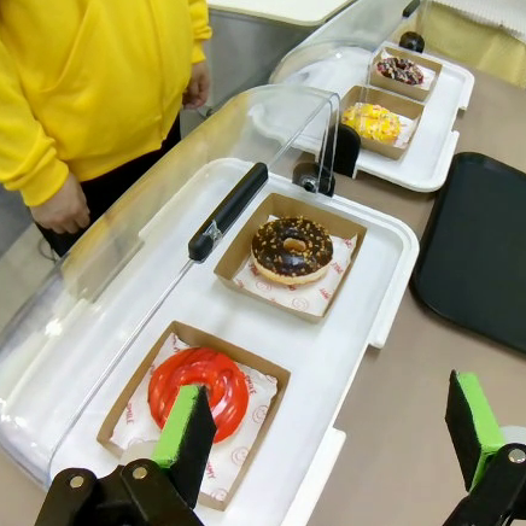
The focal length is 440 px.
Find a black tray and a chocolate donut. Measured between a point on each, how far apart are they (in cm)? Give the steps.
Black tray: at (503, 268), depth ≈ 54.1 cm
Chocolate donut: at (291, 245), depth ≈ 50.0 cm
Difference across the image ≈ 28.5 cm
Depth difference = 54.1 − 50.0 = 4.1 cm
Straight-line distance = √(difference across the image² + depth difference²) = √(28.5² + 4.1²) = 28.8 cm
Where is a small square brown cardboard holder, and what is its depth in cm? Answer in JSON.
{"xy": [197, 338], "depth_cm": 41.6}
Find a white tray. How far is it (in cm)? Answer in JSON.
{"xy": [321, 354], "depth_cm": 44.6}
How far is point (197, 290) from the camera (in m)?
0.483
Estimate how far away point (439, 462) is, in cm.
38.2
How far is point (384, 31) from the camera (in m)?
0.566
